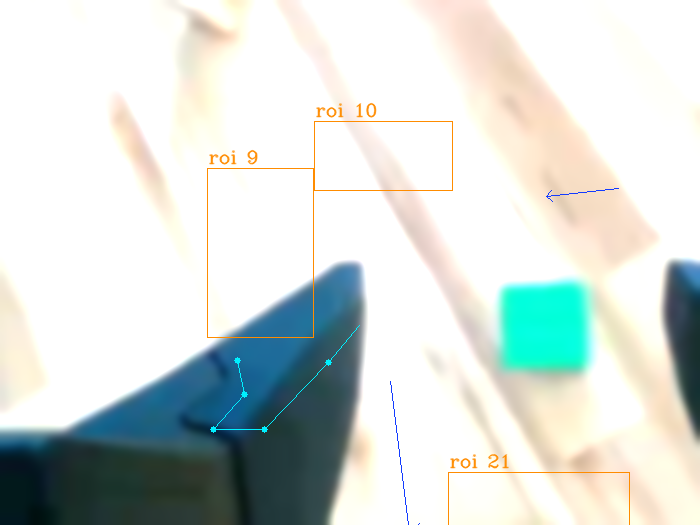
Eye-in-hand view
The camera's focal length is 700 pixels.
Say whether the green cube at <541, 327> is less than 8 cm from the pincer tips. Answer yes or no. no
